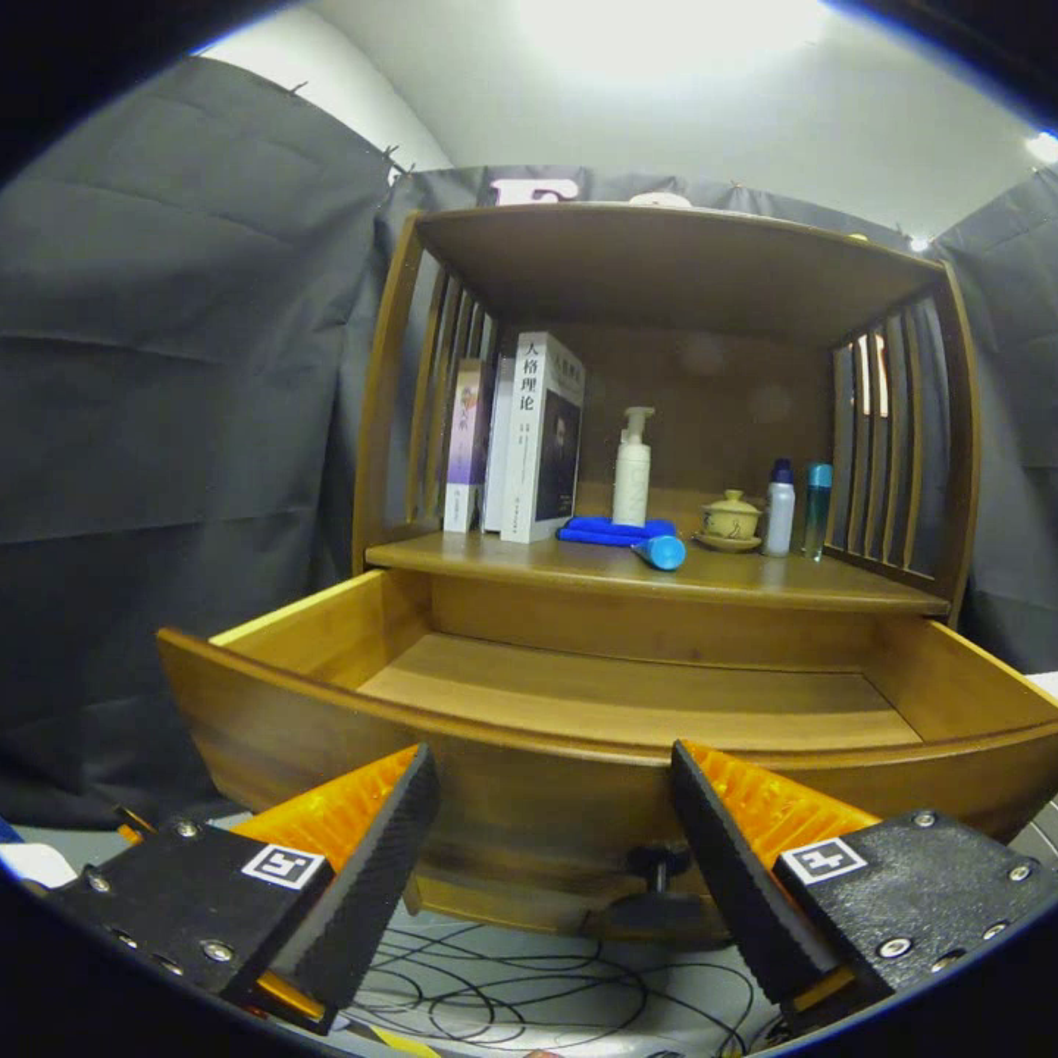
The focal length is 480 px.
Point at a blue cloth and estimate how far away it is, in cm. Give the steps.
Pixel: (589, 531)
Endpoints: (559, 530), (675, 533)
Span in the image = √((675 - 559)² + (533 - 530)²) = 116 px
Physical span ≈ 14.3 cm
Distance from the camera = focal length · physical span / span in the image = 480 · 14.3 / 116 = 59.2 cm
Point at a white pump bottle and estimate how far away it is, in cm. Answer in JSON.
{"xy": [635, 457], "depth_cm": 59.2}
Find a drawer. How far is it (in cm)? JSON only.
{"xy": [551, 681], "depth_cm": 41.9}
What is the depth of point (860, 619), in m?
0.425
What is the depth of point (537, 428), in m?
0.504
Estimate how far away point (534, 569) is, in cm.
39.0
